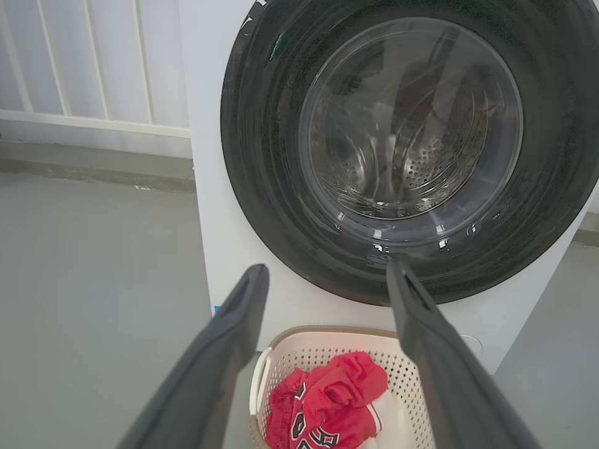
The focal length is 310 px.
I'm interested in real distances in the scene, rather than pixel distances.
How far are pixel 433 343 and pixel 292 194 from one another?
1.276 ft

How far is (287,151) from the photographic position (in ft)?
1.413

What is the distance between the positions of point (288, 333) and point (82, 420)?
36.4 centimetres

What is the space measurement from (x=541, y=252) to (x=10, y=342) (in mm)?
976

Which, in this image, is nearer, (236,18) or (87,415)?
(236,18)

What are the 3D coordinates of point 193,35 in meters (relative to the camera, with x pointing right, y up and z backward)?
(-0.127, 0.227, -0.381)

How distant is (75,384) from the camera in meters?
0.605

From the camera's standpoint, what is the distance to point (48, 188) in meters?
1.292

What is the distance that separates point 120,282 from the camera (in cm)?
85.5

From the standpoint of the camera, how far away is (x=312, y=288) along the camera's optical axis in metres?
0.545

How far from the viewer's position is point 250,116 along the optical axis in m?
0.397

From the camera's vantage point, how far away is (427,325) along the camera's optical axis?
80 mm

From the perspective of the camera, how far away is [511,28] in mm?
294

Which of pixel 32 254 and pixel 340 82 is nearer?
pixel 340 82

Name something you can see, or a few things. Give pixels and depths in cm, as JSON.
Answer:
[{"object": "door", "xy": [561, 124], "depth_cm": 32.1}]

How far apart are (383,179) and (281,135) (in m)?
0.168

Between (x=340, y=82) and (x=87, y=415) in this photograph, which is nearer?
(x=340, y=82)

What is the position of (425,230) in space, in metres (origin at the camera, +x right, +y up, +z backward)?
(0.200, -0.010, -0.484)
